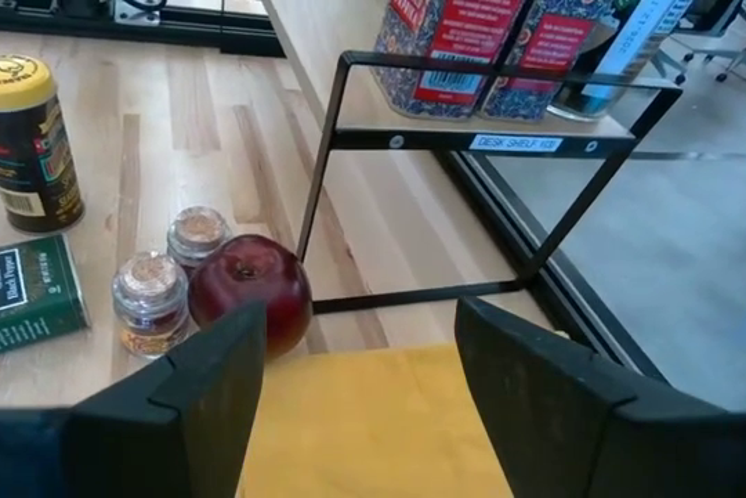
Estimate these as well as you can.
After a pan to centre the red apple at column 249, row 288 that goes twice as far as needed, on which side of centre does the red apple at column 249, row 288 end up, right or left?
right
Sorting detections by x descending, would the red apple at column 249, row 288 come before or after an object sitting exactly at the image centre?
after
